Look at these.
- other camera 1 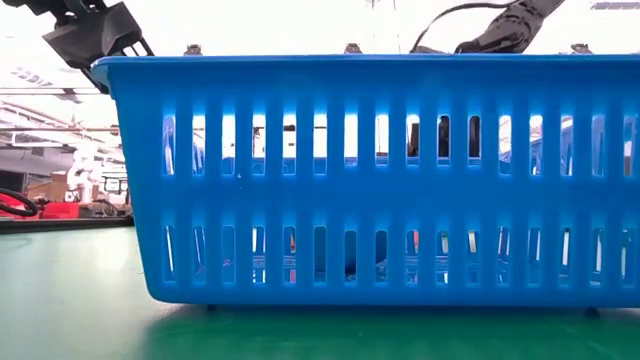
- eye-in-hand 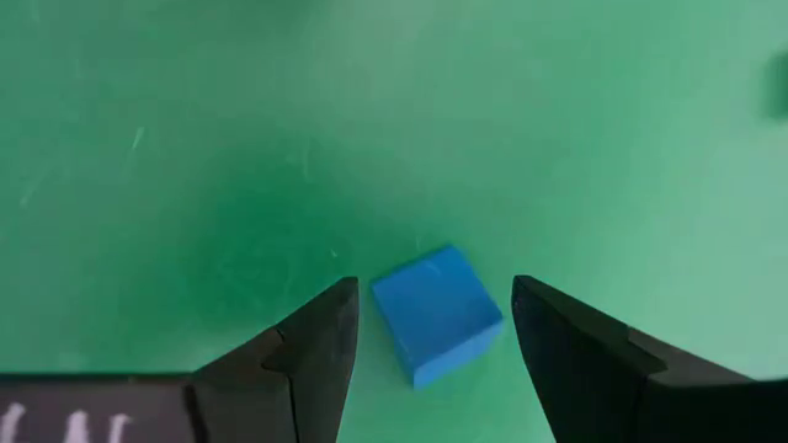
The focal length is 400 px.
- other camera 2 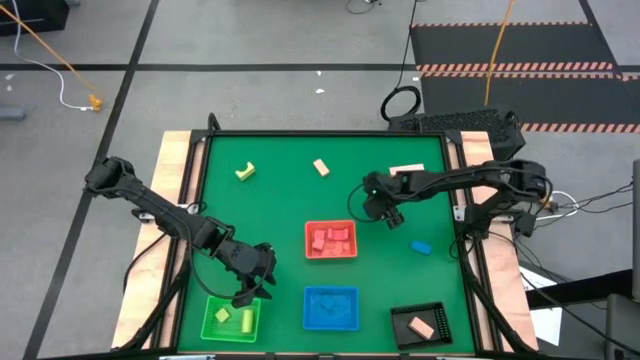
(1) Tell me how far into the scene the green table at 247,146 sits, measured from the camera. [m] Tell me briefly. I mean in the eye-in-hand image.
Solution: Somewhere near 0.109 m.
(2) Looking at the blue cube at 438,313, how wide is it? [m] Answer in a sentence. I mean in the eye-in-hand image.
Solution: It's about 0.032 m across.
